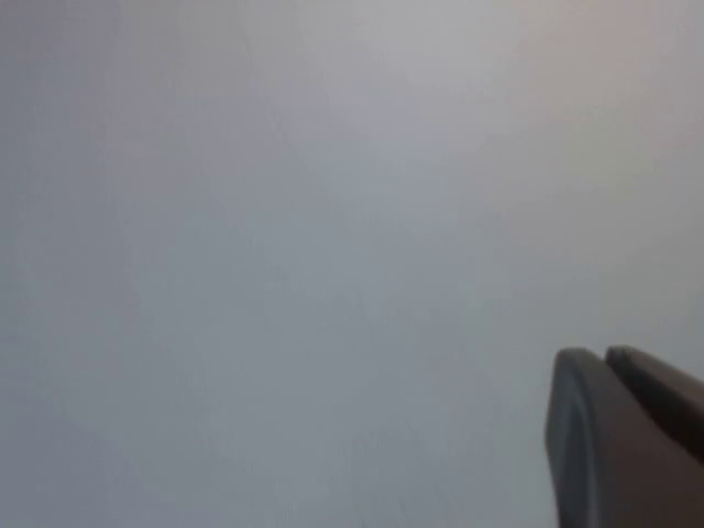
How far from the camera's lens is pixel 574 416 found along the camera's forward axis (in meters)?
0.10

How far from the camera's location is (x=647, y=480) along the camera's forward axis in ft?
0.24

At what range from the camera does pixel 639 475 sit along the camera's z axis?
0.248 ft

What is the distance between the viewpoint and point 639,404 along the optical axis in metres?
0.10

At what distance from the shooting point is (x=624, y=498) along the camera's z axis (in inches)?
2.77

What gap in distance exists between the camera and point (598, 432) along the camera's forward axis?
87 millimetres
